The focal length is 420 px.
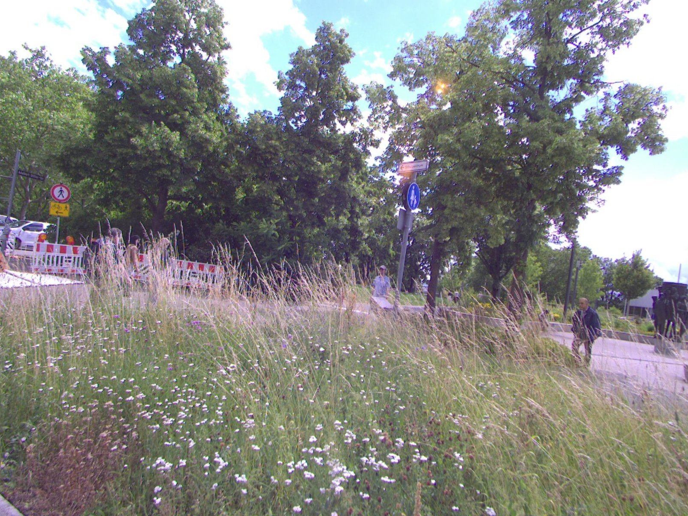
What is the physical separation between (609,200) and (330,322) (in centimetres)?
2494

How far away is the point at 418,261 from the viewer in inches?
1951

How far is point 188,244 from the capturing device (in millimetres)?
20248

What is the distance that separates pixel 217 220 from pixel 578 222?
14.8 metres

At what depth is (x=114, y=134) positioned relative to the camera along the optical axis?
15816 mm

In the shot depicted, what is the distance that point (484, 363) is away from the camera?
6.29m

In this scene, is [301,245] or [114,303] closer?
[114,303]

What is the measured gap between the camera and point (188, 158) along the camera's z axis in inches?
646

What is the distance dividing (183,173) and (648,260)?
32.4m

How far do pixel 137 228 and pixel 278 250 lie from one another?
668 cm

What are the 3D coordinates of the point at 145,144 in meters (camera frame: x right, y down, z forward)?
(-6.74, -3.71, 14.57)

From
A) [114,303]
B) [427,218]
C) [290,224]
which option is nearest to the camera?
[114,303]

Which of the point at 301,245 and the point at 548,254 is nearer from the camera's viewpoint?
the point at 301,245

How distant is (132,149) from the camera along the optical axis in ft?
52.7

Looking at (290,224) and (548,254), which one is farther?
(548,254)

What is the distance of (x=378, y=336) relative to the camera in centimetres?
538

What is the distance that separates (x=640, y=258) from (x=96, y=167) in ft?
114

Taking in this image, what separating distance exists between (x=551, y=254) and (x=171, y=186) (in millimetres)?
69150

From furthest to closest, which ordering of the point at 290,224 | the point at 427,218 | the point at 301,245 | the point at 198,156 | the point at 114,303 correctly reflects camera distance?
the point at 290,224
the point at 301,245
the point at 198,156
the point at 427,218
the point at 114,303

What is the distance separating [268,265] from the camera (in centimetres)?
1653

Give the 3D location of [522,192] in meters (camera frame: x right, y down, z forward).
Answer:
(4.84, -1.70, 11.52)

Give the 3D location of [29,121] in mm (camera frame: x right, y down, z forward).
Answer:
(-20709, -8629, 28239)

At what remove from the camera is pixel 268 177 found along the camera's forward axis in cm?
1730
